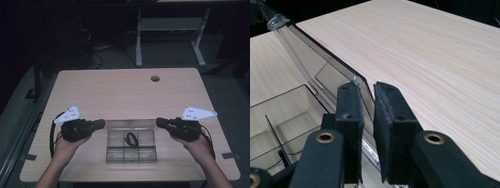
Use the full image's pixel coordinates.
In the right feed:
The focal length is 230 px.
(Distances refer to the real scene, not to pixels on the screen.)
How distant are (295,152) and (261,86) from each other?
16.5 cm

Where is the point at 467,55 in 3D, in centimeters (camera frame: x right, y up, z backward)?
(16.1, 6.9, -43.0)

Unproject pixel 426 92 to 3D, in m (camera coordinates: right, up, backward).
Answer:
(0.073, 0.003, -0.351)

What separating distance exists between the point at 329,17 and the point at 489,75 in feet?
1.32

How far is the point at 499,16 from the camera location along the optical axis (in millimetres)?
1435

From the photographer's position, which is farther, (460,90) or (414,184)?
(460,90)

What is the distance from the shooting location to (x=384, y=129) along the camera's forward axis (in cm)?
7.9

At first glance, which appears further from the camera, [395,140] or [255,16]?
[255,16]

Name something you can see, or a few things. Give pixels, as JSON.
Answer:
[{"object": "clear panel", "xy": [317, 64]}]

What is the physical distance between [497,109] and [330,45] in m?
0.32

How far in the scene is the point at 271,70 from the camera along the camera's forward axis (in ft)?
1.32

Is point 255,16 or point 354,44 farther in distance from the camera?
point 354,44

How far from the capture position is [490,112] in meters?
0.32

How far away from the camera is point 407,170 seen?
0.08 metres

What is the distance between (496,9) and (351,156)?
150.0 cm

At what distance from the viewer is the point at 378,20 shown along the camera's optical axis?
562 mm

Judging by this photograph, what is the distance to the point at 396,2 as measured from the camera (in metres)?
0.66

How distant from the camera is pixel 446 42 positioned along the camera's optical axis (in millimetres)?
469
